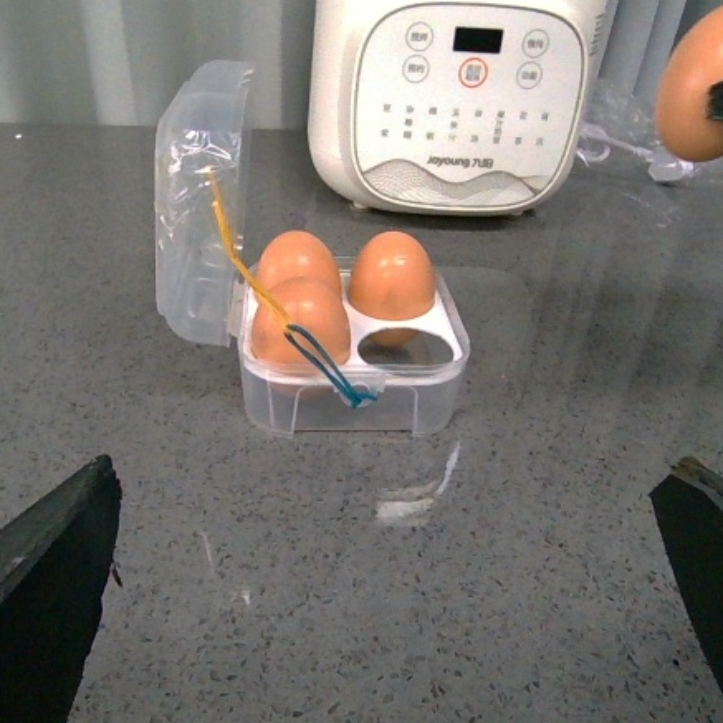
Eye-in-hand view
**Question:** How long does the lid located at (x=202, y=133) measure from end to end in mm?
**Answer:** 109 mm

